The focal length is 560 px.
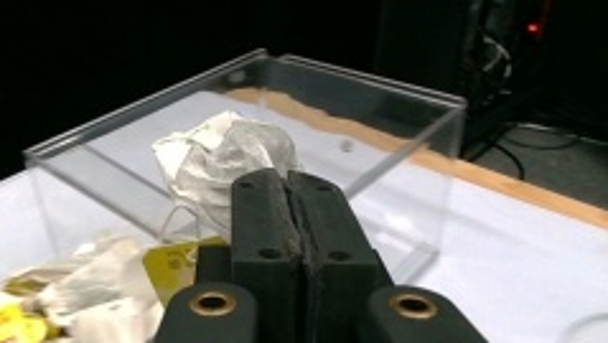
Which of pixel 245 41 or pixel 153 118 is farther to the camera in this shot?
pixel 245 41

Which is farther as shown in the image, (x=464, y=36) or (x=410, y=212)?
(x=464, y=36)

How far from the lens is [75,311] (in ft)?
0.81

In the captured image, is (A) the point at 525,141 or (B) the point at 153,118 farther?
(A) the point at 525,141

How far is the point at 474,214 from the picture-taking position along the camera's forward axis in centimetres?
41.9

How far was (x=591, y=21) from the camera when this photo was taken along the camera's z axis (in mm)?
1655

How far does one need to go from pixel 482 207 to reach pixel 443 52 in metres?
1.13

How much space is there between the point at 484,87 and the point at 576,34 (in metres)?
0.28

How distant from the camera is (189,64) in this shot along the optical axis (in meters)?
1.25

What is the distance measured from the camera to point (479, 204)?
0.43 metres

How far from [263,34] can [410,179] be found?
1.19m

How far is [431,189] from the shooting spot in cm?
32.7

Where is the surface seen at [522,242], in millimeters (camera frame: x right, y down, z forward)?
(146, 49, 391)

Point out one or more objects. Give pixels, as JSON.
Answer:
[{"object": "clear box", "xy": [118, 201]}]

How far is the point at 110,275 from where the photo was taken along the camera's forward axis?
0.26m

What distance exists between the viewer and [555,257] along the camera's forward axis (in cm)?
37.8

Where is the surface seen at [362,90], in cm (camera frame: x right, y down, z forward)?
(3.5, -5.0, 35.3)

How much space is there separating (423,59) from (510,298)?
1.21 m
